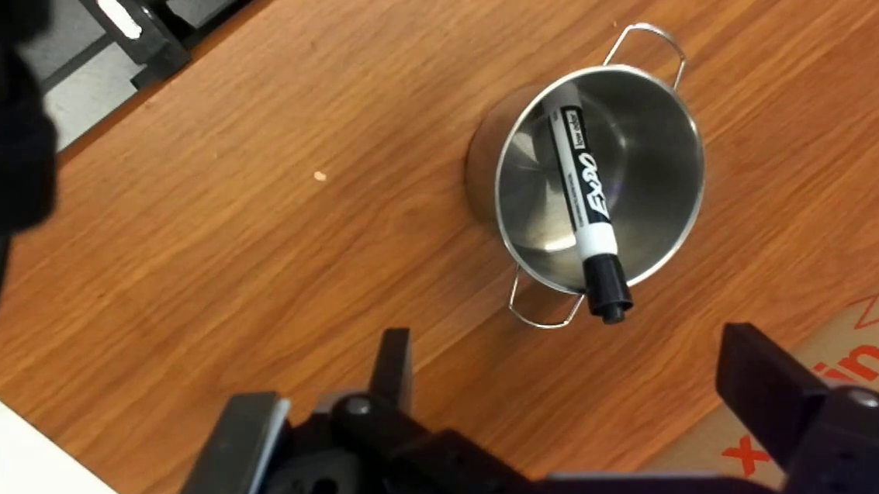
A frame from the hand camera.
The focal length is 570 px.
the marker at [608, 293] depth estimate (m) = 0.231
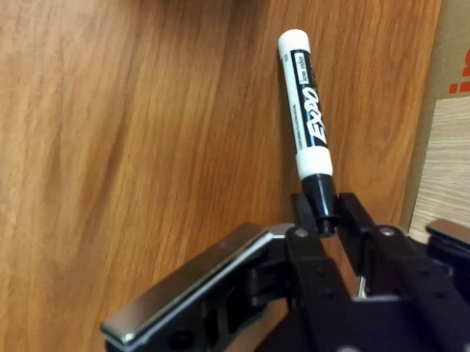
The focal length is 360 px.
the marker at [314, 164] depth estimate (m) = 0.173
